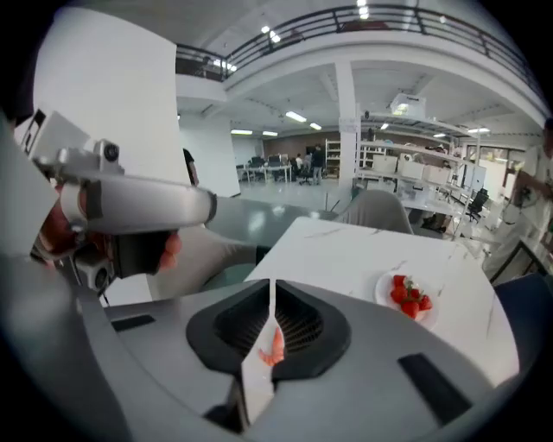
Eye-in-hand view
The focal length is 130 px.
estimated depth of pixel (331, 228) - 0.43 m
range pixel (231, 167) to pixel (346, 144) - 3.89 m
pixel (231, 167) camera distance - 4.38 m
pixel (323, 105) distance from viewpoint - 3.15 m
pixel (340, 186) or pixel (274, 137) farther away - Pixel (274, 137)
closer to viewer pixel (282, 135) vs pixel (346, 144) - Pixel (346, 144)
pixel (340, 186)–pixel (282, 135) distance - 5.29 m
